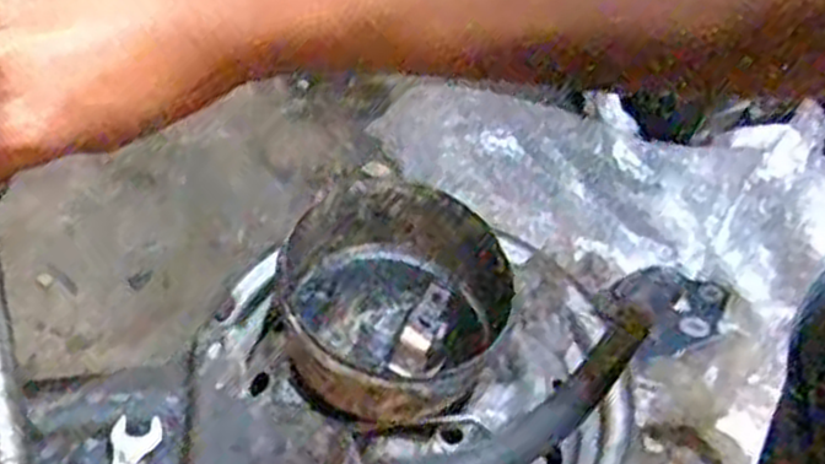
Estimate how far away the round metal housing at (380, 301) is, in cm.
82.8
